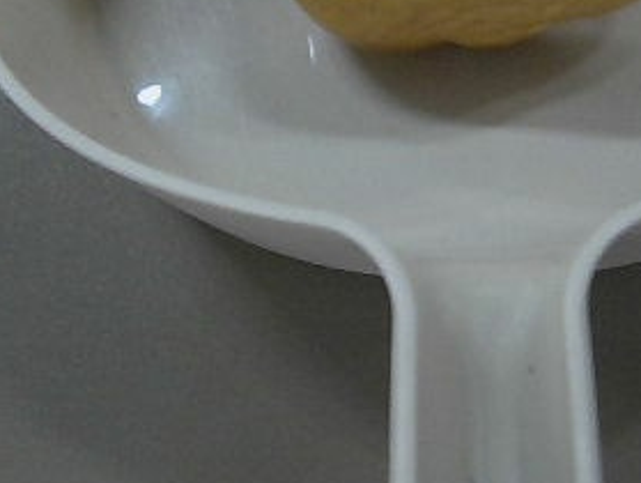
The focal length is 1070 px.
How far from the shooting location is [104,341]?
24.3 cm

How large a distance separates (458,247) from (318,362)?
0.131ft

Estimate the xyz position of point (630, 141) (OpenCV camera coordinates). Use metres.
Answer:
(0.068, -0.022, 0.232)

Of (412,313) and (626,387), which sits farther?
(626,387)

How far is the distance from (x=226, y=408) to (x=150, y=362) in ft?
0.066

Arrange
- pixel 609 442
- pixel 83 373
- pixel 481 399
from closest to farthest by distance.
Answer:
pixel 481 399 → pixel 609 442 → pixel 83 373

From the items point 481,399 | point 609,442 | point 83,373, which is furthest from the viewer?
point 83,373

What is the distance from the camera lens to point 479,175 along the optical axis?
0.233m

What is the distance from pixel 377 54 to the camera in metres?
0.245

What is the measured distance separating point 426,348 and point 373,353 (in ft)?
0.222

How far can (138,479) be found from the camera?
0.765 ft

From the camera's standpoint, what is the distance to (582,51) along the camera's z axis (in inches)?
9.43

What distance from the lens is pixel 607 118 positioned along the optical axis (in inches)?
9.21

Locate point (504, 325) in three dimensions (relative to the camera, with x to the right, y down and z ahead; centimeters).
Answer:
(3.0, 1.4, 17.0)

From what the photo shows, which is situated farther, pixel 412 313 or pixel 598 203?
pixel 598 203

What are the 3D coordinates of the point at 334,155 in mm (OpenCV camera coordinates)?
(3, -19, 239)

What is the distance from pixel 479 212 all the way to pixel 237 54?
0.222 ft

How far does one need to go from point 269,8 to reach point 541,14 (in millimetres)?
68

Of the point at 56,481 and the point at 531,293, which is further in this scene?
the point at 56,481

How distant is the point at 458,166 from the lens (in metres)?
0.234

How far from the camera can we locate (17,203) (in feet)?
0.836

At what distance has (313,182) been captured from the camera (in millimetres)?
238

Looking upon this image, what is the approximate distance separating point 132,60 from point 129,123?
1.7cm
